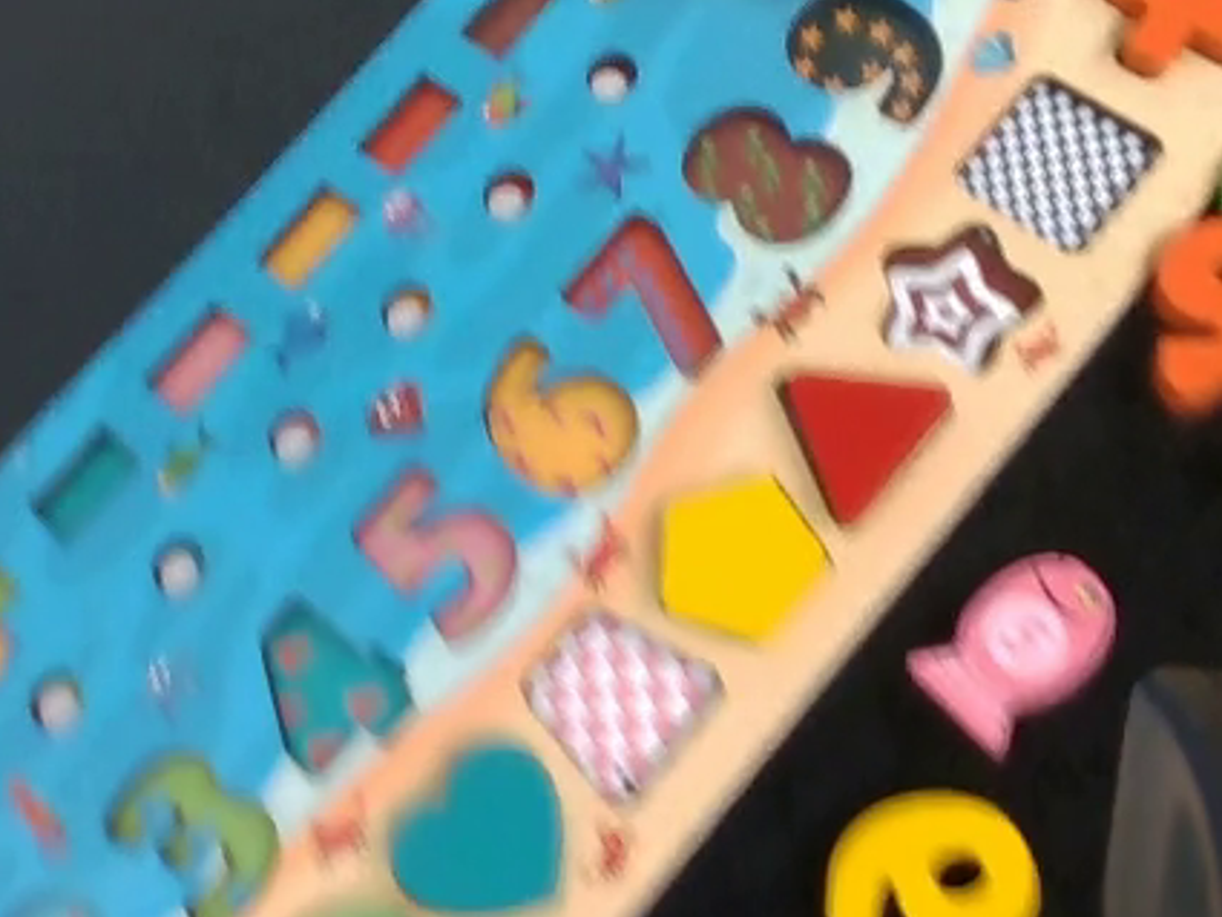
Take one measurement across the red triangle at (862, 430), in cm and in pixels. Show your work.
True span ≈ 3.3 cm
Opposite edges: (807, 456), (948, 392)
Span in the image = √((948 − 807)² + (456 − 392)²) = 155 px
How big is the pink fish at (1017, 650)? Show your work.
True span ≈ 4.1 cm
Opposite edges: (950, 715), (1095, 576)
Span in the image = √((1095 − 950)² + (715 − 576)²) = 201 px
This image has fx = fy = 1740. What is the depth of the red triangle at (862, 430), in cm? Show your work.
Distance = focal length × true span ÷ span in the image = 1740 × 3.3 ÷ 155 = 37.0 cm
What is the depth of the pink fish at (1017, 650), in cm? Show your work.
Distance = focal length × true span ÷ span in the image = 1740 × 4.1 ÷ 201 = 35.5 cm
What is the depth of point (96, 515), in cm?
40.2
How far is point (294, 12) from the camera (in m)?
0.447
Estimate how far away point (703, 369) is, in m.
0.385
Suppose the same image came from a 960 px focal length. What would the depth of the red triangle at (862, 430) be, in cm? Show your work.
Distance = focal length × true span ÷ span in the image = 960 × 3.3 ÷ 155 = 20.4 cm
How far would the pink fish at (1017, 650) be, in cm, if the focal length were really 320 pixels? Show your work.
Distance = focal length × true span ÷ span in the image = 320 × 4.1 ÷ 201 = 6.5 cm
